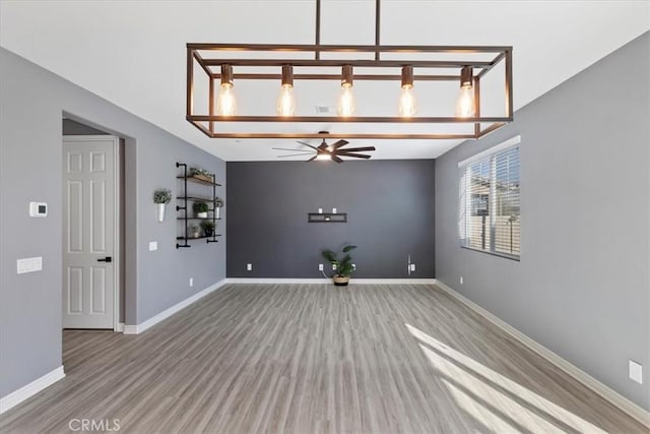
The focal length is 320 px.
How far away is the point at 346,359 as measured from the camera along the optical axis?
126 inches

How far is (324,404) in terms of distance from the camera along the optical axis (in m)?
2.44

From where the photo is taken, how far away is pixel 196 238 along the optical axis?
17.1 feet

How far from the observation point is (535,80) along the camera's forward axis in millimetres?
2955

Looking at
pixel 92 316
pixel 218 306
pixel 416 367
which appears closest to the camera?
pixel 416 367

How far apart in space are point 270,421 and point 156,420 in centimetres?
80

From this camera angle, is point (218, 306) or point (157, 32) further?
point (218, 306)

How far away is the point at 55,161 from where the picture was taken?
9.41 feet

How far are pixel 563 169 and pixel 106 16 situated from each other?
384 cm

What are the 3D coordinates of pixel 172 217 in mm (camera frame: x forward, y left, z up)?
(4820, 2276, 0)

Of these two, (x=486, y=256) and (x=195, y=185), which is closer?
(x=486, y=256)

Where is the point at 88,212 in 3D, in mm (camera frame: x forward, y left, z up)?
(4051, 2955, 51)

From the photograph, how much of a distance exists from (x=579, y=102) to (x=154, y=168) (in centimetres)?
480

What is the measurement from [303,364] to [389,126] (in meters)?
3.11

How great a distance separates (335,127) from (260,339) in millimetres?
2856

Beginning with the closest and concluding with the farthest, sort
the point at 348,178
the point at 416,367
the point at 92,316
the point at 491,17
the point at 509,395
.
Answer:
1. the point at 491,17
2. the point at 509,395
3. the point at 416,367
4. the point at 92,316
5. the point at 348,178

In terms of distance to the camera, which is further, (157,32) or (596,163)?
(596,163)

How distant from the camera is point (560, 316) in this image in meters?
3.07

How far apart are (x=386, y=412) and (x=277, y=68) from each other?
9.09 ft

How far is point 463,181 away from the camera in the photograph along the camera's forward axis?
5.52 meters

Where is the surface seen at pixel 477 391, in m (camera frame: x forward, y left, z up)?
(2.59, -1.22, -1.40)

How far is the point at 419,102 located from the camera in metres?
3.44

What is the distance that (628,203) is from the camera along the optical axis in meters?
2.37
